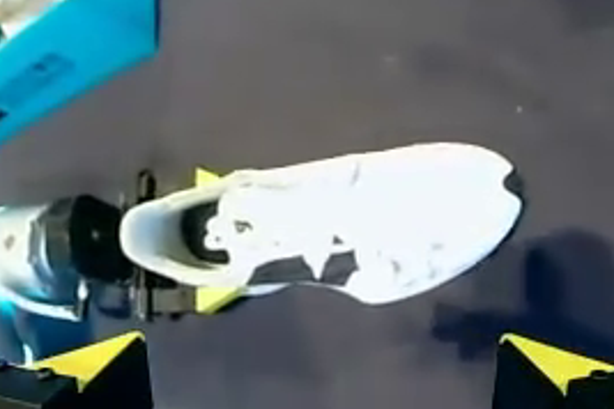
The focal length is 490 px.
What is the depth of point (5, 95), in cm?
50.8
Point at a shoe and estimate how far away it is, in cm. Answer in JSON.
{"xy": [350, 230], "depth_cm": 31.3}
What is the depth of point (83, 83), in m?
0.538
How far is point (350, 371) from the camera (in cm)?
36.7
